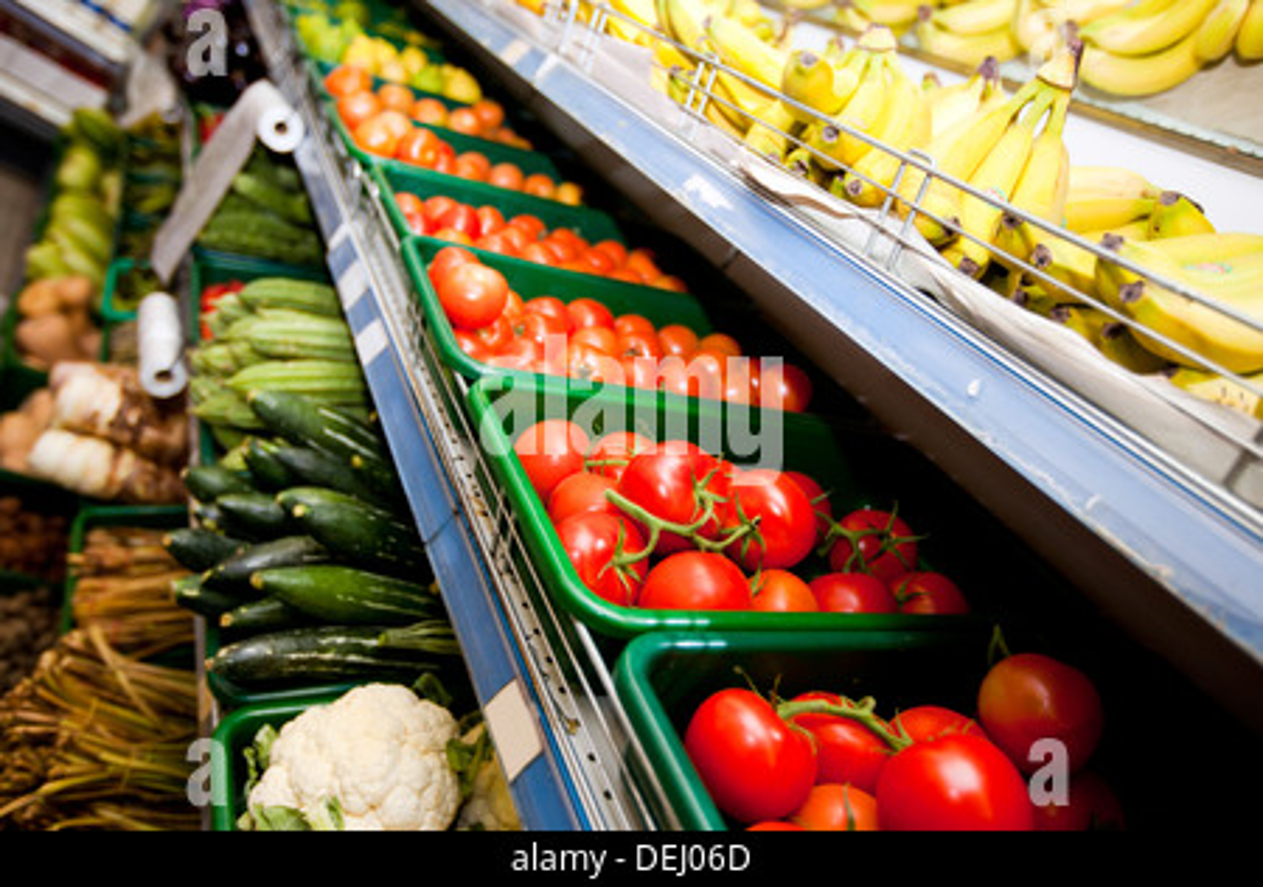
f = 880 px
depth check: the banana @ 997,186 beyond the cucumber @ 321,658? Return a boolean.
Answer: false
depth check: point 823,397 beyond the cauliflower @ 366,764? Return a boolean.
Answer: true
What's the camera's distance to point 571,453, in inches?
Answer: Maybe 25.9 inches.
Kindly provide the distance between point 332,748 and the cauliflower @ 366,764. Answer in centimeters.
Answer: Roughly 3.1 centimeters.
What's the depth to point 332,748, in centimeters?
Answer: About 65.1 centimeters.
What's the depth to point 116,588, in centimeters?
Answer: Approximately 106.7 centimeters.
